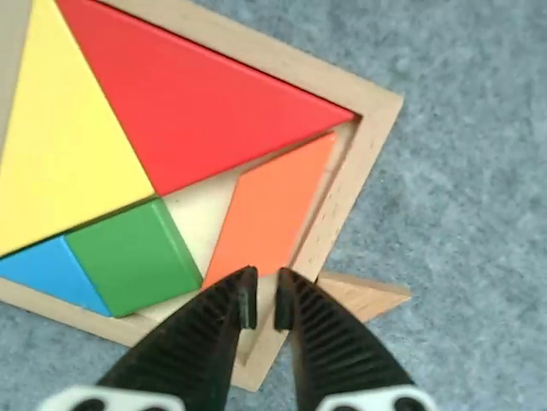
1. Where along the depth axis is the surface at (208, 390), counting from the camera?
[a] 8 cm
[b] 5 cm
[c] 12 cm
[a] 8 cm
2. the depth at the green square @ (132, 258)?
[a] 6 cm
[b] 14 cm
[b] 14 cm
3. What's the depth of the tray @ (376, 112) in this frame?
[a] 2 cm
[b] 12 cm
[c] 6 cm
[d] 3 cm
[b] 12 cm
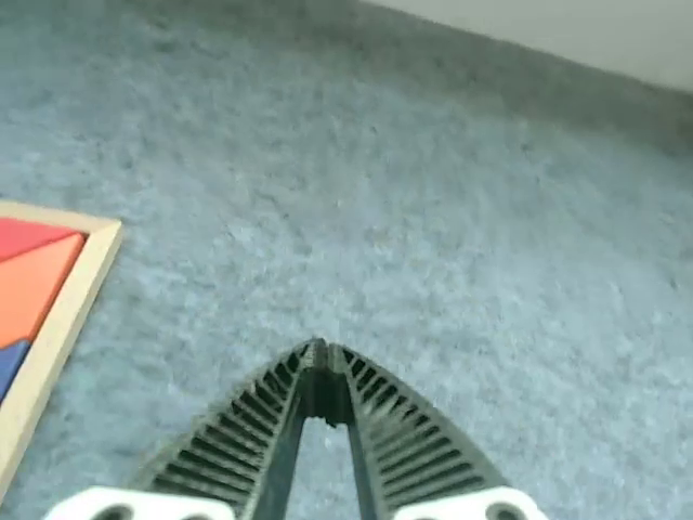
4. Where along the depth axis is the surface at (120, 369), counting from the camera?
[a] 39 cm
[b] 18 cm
[b] 18 cm
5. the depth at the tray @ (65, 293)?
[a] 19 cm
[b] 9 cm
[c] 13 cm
[a] 19 cm
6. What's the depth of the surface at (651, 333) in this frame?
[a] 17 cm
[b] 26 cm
[b] 26 cm
